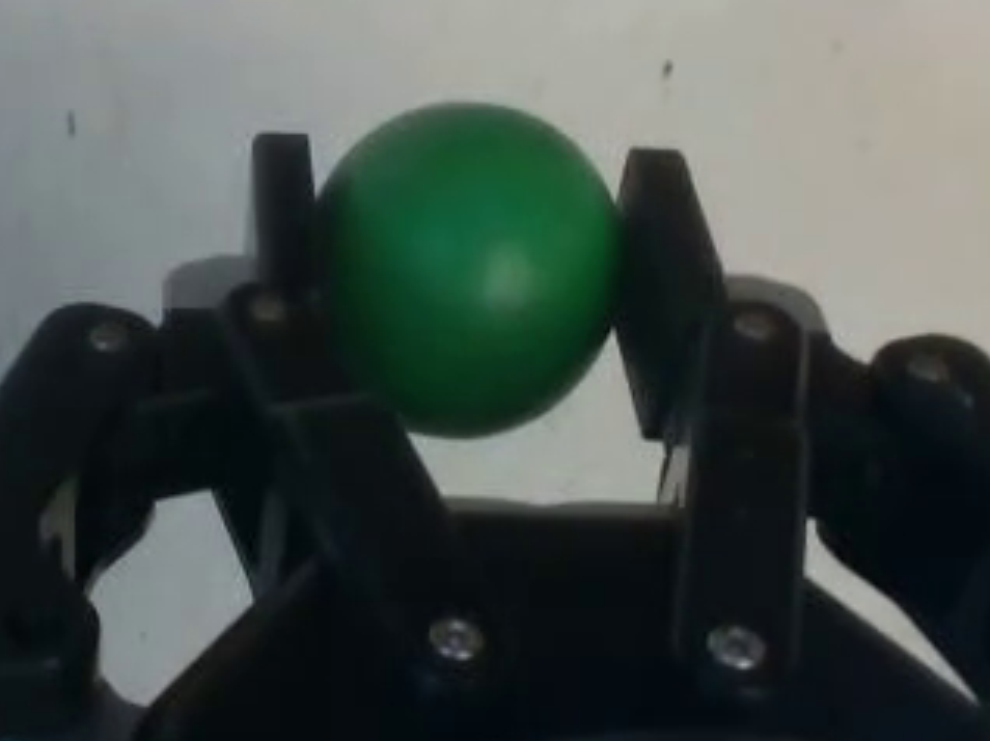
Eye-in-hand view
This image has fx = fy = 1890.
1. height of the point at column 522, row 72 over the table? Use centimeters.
0.0
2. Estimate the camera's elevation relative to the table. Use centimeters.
37.5
